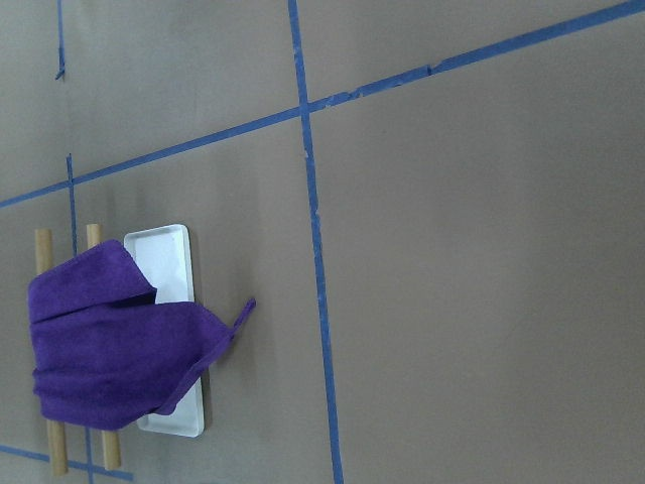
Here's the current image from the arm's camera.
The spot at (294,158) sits 47.2 cm from the camera.
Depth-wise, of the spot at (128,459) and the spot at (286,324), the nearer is the spot at (286,324).
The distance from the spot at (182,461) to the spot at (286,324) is 23.5 cm.
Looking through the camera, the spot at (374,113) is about 42.6 cm away.
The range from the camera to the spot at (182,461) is 55.7 cm.
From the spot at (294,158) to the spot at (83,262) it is 23.8 cm.
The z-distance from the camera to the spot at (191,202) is 54.7 cm.
